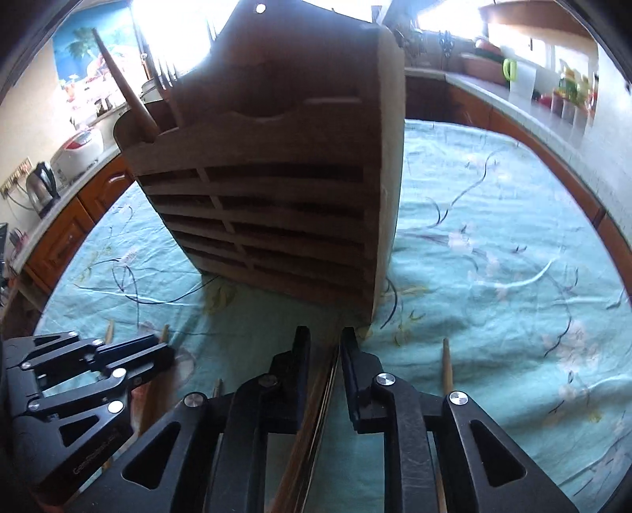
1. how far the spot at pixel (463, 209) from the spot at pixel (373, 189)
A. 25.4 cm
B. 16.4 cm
B
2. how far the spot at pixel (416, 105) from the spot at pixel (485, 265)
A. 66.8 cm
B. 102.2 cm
B
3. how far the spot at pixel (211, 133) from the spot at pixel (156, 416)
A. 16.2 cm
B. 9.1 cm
A
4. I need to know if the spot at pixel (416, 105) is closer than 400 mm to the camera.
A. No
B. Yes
A
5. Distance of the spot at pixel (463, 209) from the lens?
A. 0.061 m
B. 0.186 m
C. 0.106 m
B
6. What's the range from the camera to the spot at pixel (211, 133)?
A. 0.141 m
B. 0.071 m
B
